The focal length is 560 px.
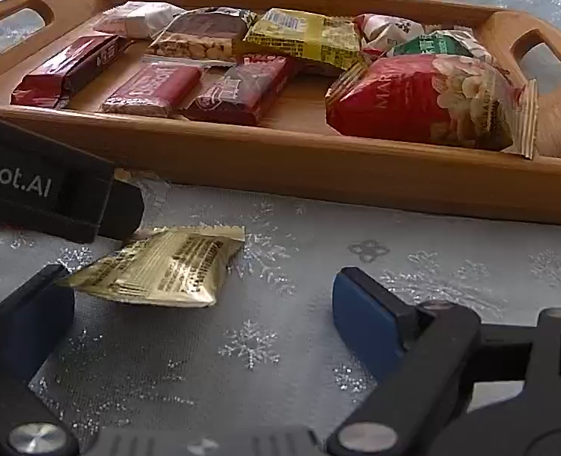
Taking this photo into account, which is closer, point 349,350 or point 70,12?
point 349,350

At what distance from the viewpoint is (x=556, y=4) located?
40.1 centimetres

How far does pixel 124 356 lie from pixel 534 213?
0.15 m

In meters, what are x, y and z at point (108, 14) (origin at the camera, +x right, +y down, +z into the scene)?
(-0.113, -0.141, 0.343)

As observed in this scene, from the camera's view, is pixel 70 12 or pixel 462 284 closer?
pixel 462 284

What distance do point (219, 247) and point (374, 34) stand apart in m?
0.20

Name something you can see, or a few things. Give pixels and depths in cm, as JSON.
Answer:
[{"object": "gold snack packet", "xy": [162, 275], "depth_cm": 13.8}]

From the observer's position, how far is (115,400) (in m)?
0.14

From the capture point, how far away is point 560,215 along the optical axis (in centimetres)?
19.8

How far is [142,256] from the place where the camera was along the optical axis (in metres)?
0.15

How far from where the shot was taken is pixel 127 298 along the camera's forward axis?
12.3cm

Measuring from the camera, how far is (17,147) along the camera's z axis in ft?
0.33

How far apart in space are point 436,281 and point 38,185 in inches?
4.88

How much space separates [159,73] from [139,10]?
0.321 ft

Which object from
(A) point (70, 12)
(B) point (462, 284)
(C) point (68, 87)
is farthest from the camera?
(A) point (70, 12)

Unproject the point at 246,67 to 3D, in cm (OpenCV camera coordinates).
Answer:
(-1.6, -7.7, 26.6)

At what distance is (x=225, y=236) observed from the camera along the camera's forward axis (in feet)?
0.56

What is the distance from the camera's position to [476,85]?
20.6 cm
